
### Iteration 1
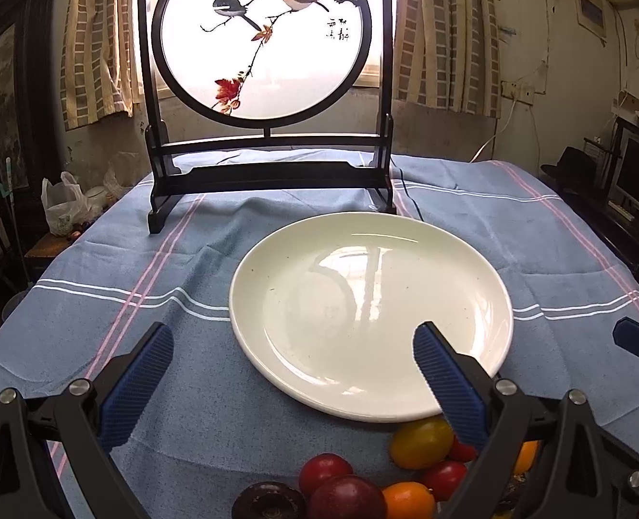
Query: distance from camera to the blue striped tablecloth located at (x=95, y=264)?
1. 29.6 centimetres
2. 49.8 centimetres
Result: 1.
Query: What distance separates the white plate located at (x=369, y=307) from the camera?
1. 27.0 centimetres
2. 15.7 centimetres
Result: 1.
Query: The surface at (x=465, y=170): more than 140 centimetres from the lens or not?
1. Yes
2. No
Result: 2.

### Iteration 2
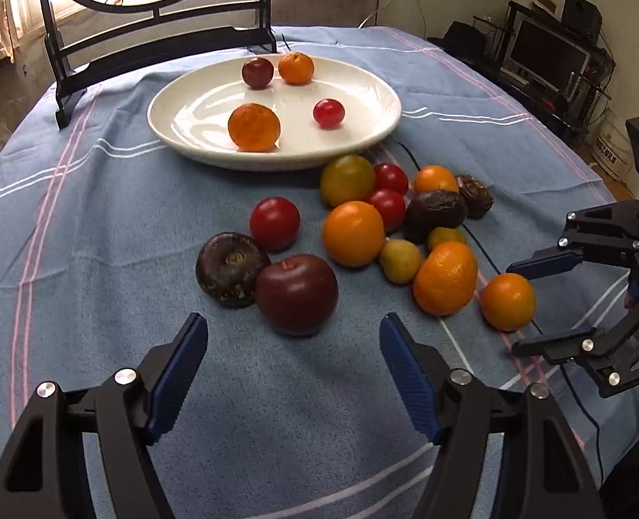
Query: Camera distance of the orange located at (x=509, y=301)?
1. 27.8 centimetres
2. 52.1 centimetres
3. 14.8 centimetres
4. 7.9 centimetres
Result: 3.
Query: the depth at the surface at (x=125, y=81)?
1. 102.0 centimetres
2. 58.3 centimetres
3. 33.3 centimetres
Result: 3.
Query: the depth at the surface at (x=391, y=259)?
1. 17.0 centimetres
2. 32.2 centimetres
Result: 1.
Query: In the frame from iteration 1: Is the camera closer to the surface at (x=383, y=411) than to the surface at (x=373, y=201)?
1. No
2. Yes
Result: 2.
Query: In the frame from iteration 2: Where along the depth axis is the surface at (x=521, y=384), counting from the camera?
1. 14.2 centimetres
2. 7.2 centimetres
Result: 1.
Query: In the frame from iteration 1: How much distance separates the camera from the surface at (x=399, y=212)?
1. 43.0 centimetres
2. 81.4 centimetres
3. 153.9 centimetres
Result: 1.
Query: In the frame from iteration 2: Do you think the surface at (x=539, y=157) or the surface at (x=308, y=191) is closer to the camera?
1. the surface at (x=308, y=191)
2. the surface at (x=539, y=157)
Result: 1.
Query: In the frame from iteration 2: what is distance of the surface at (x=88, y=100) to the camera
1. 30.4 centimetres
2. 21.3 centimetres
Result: 1.
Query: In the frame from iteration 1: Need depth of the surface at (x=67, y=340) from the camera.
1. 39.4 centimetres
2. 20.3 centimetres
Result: 2.
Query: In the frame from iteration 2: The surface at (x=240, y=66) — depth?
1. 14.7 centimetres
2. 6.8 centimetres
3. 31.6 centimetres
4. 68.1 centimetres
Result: 3.
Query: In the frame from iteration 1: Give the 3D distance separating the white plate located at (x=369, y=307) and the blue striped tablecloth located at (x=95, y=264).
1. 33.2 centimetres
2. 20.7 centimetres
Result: 1.
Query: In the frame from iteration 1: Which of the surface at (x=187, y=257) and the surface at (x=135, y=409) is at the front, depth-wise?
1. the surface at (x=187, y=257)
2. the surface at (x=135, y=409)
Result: 2.
